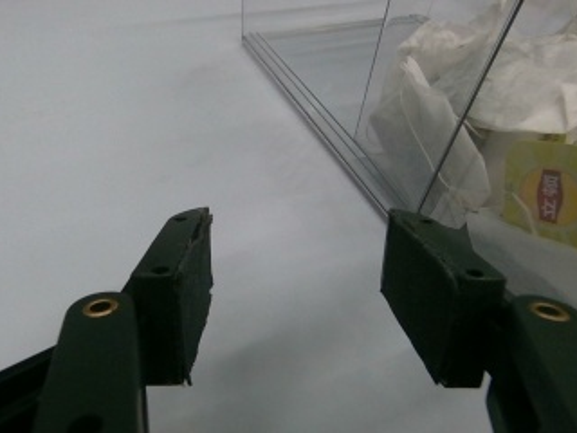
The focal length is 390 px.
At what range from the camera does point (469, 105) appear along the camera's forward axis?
0.112 meters

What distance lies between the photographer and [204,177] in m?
0.173

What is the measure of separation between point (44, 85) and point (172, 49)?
0.082 m

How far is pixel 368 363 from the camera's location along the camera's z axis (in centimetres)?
12.4

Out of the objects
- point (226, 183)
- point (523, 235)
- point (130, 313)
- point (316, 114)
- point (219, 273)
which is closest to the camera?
point (130, 313)

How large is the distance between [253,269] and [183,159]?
0.069 meters

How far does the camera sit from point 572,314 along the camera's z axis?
0.212 ft

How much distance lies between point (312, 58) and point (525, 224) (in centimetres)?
18.6

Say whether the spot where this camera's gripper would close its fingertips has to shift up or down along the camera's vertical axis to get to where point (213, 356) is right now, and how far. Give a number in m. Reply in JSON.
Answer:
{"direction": "down", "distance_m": 0.036}

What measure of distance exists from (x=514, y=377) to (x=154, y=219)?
12.9cm

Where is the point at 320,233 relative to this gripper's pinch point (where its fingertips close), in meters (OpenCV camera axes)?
(0.011, -0.001, 0.043)

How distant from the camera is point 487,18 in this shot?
151 millimetres

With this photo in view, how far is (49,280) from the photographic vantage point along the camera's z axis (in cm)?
13.0

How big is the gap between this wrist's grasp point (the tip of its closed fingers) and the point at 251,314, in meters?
0.033

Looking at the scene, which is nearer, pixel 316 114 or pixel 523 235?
pixel 523 235

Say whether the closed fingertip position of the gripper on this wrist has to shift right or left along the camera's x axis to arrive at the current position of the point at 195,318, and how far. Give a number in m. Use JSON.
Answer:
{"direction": "left", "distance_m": 0.019}

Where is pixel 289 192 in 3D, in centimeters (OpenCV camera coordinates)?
(0.0, -1.1, 17.2)

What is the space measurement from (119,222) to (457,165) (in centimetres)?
12.5

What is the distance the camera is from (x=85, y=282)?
0.432 feet

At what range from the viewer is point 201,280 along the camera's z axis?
82 mm

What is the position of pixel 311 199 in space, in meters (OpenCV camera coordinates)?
(0.009, -0.007, 0.170)

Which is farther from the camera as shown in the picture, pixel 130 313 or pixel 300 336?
pixel 300 336

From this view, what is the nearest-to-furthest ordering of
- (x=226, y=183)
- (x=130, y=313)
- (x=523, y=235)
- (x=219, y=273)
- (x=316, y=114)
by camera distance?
(x=130, y=313) < (x=523, y=235) < (x=219, y=273) < (x=226, y=183) < (x=316, y=114)

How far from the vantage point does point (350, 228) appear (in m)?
0.161

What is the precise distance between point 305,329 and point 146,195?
86 millimetres

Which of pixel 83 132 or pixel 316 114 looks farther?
pixel 316 114

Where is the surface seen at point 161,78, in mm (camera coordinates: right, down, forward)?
(-76, -82, 227)
